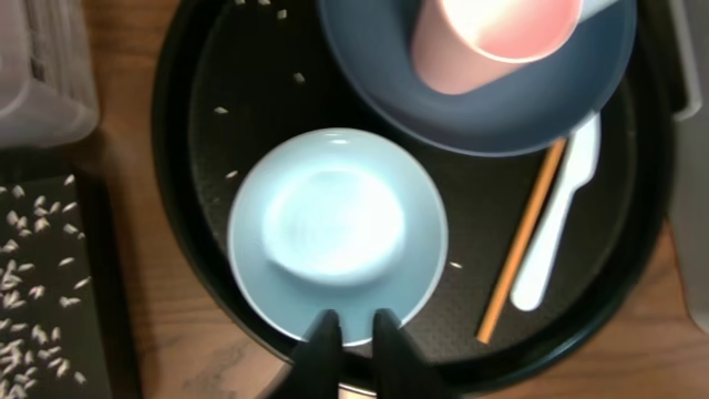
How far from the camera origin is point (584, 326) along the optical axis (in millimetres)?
247

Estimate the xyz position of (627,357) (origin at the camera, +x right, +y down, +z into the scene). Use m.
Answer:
(0.205, 0.119, 0.270)

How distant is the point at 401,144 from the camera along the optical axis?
0.253m

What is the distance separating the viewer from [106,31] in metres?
0.236

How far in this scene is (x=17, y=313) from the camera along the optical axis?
21.7cm

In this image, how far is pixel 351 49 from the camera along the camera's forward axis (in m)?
0.234

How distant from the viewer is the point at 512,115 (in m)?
0.256

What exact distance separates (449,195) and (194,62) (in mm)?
194

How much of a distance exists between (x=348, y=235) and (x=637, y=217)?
21.6cm

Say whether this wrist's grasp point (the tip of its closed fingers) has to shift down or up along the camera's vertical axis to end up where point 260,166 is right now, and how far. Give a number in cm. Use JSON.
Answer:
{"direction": "up", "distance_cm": 5.2}

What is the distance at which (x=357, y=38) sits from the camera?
0.242 metres

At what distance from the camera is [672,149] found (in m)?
0.260

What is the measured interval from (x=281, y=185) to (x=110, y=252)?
11.2 centimetres

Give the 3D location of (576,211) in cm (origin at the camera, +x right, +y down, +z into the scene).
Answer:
(16.4, 0.8, 26.6)

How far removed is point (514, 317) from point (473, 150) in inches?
5.02

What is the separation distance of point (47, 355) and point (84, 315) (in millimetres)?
31

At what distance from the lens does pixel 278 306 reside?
0.205m

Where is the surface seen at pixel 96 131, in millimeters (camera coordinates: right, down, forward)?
(-169, -45, 231)

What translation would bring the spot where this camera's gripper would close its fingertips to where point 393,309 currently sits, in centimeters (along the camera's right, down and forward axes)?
(2.2, 3.0, 11.4)

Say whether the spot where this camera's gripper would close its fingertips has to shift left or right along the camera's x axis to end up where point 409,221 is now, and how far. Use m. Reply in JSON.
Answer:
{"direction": "right", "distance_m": 0.035}

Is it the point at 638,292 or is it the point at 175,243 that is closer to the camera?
the point at 175,243

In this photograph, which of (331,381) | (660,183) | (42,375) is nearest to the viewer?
(331,381)

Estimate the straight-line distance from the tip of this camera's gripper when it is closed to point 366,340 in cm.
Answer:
10.6

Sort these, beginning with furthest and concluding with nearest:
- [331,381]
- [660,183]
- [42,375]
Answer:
[660,183], [42,375], [331,381]

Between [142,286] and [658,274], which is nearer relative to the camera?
[142,286]

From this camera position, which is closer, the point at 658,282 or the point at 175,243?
the point at 175,243
